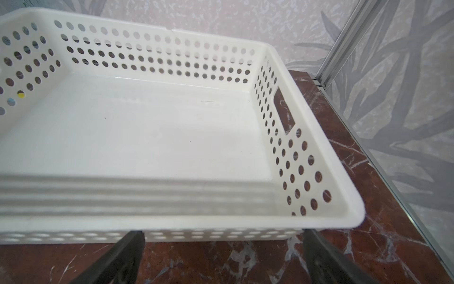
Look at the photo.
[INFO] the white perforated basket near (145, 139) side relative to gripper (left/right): left
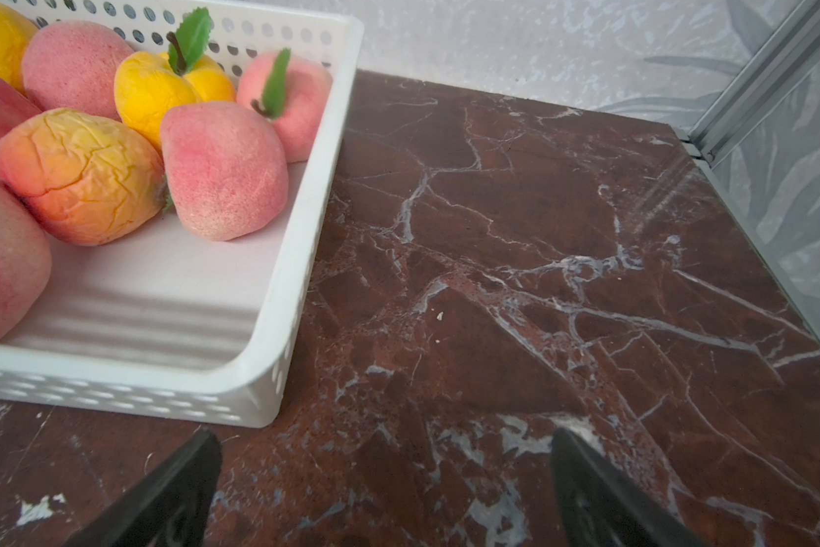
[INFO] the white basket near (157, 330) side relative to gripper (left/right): left
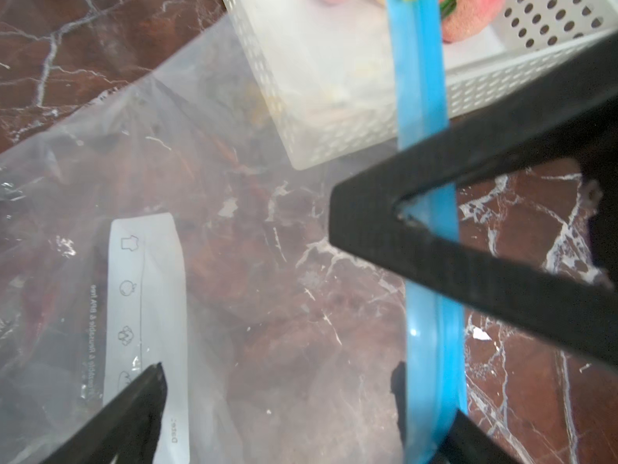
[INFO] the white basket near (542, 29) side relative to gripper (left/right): right
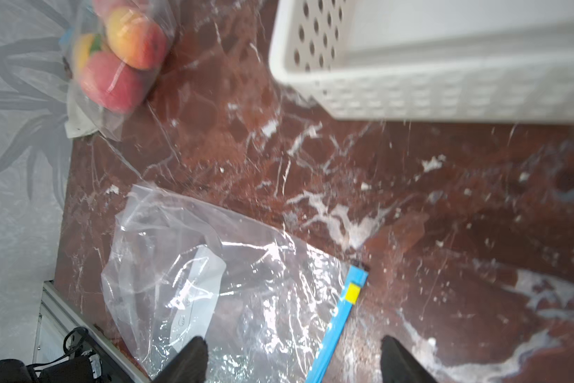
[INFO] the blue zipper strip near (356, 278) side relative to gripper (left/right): right
